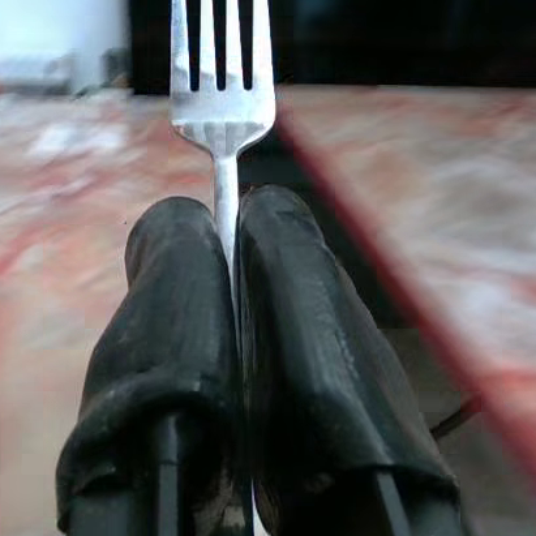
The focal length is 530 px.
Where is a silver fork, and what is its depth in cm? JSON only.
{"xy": [226, 120], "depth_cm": 11.2}
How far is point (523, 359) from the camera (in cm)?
30.4
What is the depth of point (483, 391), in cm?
28.5
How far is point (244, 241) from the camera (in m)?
0.086
